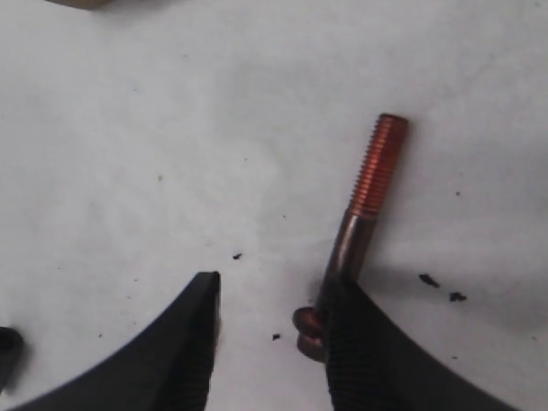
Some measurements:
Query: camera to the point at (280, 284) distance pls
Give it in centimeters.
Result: 15.1 centimeters from the camera.
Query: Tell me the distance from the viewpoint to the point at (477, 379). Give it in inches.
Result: About 5.2 inches from the camera.
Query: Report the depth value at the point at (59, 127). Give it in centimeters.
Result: About 17.9 centimeters.
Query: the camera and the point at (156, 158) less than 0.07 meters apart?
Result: No.
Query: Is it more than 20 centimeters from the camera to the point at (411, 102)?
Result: No.
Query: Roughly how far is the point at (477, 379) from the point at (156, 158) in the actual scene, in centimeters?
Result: My estimate is 12.7 centimeters.
